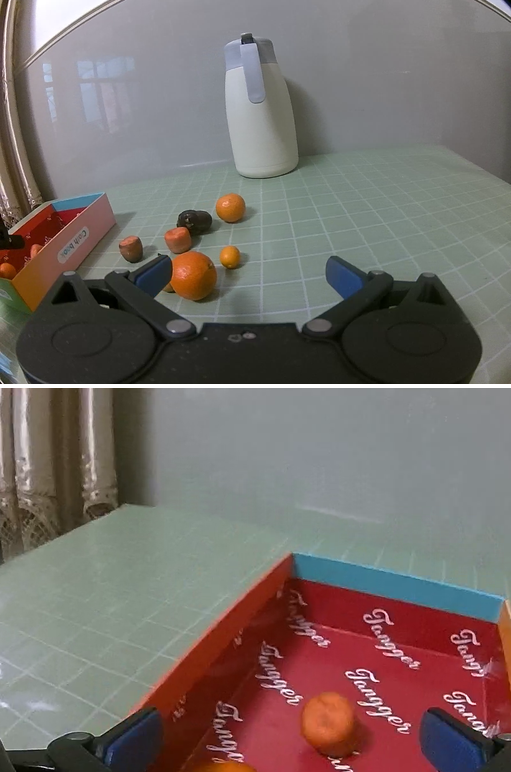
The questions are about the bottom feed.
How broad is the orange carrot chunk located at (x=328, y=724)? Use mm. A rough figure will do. 31
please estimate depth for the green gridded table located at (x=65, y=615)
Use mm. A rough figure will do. 319
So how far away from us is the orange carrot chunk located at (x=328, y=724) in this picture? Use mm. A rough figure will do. 216
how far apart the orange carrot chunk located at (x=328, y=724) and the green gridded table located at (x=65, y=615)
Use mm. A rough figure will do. 236
